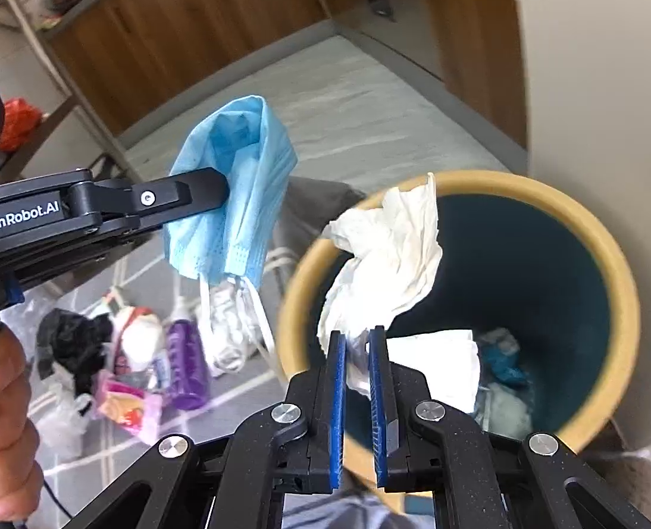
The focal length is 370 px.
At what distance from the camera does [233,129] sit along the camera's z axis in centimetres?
14.3

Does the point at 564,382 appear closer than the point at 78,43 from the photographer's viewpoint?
Yes

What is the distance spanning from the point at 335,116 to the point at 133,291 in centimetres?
75.1

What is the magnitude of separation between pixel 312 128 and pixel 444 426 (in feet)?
3.297

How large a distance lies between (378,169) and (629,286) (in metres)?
0.632

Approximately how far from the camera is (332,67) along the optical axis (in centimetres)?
122.9

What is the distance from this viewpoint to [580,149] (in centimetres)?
22.8

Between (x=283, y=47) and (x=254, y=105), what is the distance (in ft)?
5.364

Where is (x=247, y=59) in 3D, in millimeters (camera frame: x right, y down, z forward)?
(-378, -938, 1478)

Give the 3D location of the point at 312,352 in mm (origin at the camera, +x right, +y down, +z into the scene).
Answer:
(-10, 67, 274)

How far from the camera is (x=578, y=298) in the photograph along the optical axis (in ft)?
0.823

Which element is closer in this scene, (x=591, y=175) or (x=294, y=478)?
(x=294, y=478)

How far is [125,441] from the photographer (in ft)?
1.009

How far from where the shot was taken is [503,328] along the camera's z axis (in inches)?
16.64

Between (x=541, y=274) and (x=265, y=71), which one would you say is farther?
(x=265, y=71)

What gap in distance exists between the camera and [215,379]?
12.24 inches

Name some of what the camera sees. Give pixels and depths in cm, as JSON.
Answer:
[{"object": "mask", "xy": [240, 192], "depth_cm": 14.1}, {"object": "tissue", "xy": [394, 257], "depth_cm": 13.4}, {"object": "bin", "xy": [620, 299], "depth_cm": 17.9}]

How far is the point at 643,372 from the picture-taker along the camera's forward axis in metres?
0.234
